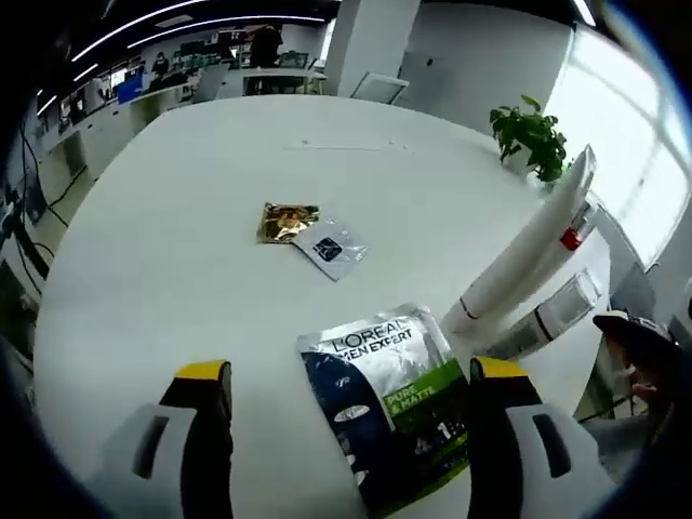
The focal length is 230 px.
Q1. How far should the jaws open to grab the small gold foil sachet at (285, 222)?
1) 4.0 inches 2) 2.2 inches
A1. 2

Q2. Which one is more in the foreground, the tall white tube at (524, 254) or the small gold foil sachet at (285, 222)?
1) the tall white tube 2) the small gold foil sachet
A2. 1

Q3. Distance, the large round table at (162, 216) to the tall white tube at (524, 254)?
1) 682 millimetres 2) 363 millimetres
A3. 2

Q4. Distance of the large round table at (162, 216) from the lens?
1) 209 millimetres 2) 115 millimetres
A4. 1

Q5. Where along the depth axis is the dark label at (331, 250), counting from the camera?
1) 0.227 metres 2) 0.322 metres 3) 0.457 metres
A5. 1

